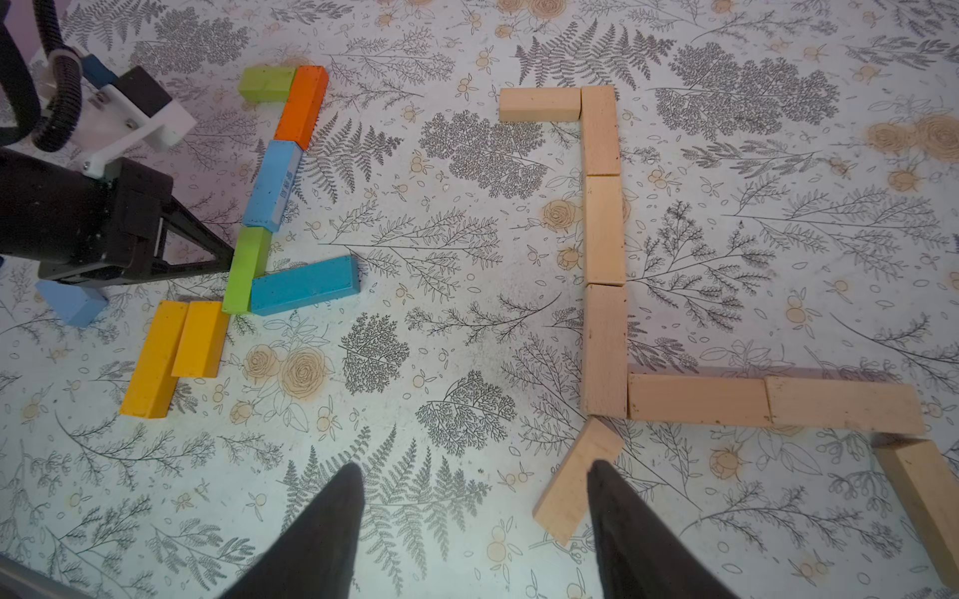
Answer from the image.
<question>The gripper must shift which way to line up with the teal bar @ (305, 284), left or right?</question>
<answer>left</answer>
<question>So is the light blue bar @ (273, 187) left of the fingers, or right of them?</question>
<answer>left</answer>
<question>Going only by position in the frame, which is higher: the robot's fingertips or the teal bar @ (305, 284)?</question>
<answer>the teal bar @ (305, 284)</answer>
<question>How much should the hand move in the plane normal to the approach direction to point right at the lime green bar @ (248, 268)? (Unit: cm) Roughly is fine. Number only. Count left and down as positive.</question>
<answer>[+20, +3]</answer>
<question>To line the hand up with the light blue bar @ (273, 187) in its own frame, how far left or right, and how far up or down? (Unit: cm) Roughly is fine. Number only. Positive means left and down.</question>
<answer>[+19, -3]</answer>
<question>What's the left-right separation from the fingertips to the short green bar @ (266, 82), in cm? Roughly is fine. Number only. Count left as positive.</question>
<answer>+22</answer>
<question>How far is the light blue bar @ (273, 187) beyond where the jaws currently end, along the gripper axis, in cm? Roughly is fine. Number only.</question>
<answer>26</answer>
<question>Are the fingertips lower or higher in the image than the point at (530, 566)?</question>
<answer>higher</answer>
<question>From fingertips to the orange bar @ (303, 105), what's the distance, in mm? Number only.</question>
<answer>381</answer>
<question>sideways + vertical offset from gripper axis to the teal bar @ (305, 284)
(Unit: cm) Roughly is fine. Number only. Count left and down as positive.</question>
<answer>[+15, +3]</answer>
